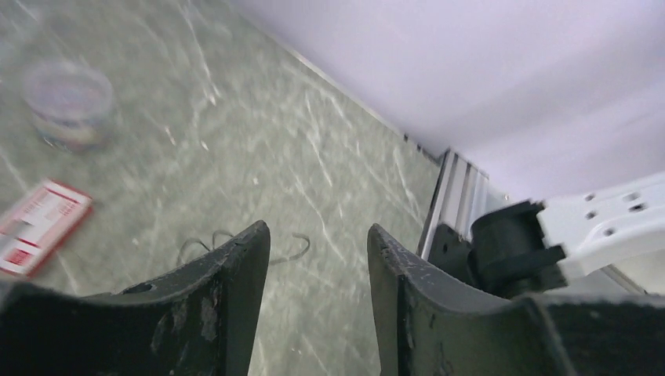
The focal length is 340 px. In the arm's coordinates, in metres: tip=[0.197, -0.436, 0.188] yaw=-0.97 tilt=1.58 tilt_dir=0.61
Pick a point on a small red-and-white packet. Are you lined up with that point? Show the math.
Small red-and-white packet: pixel (52, 209)
Going straight down, the gripper lands at: (223, 338)
Offset right in the picture ≈ -0.148 m
Offset up in the picture ≈ 0.067 m
Picture right, in the arm's axes = (cos(yaw), sin(yaw)) = (cos(-0.97), sin(-0.97)) = (0.565, -0.825)
Picture up, in the arm's axes = (-sin(yaw), cos(yaw)) = (0.825, 0.565)
Move = offset right · picture right + offset up · picture up = -0.148 · (0.565, -0.825) + 0.067 · (0.825, 0.565) = (-0.028, 0.160) m
Target = tip + move = (0.197, -0.436) + (-0.028, 0.160) = (0.169, -0.276) m
Distance to move = √((-0.028)² + 0.160²) = 0.162 m
Lined up (within 0.02 m)? 0.162 ≥ 0.02, so no
